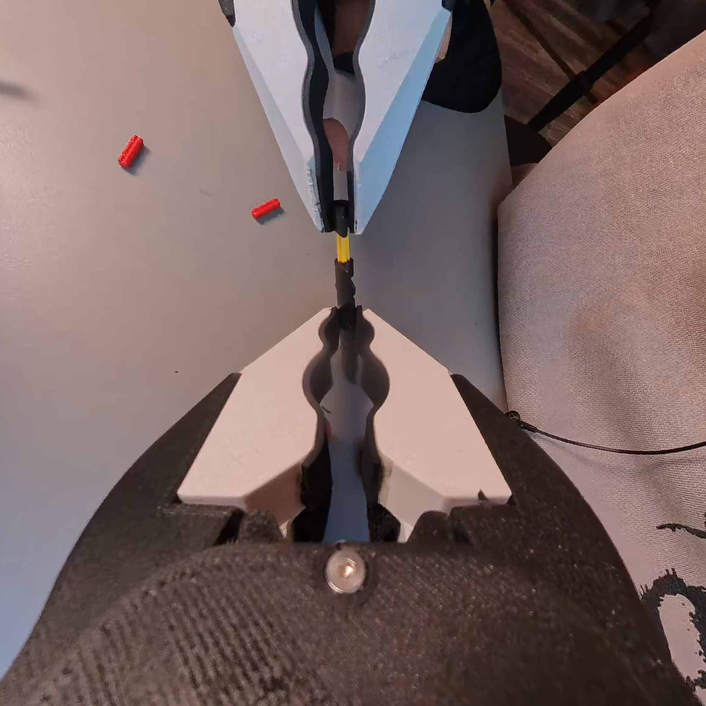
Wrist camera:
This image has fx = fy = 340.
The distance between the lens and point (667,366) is 16.1 centimeters.
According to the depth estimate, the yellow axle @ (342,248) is 12.9 centimeters from the camera.
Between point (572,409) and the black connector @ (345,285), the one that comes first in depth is the black connector @ (345,285).
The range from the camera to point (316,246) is 17.3 centimeters.
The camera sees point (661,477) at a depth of 16.2 centimeters.
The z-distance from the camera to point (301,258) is 16.8 centimeters.
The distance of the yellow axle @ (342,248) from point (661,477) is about 17.9 centimeters.
